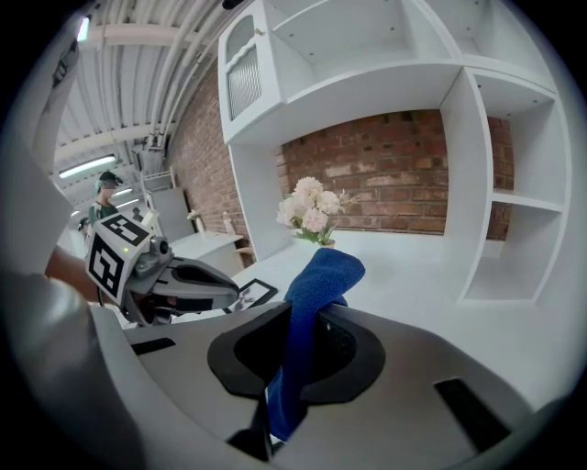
more distant: the spot at (390, 244) or the spot at (321, 209) = spot at (390, 244)
range to the spot at (322, 160) (cm) = 57.9
distance from camera to the spot at (359, 302) (cm) = 30.6
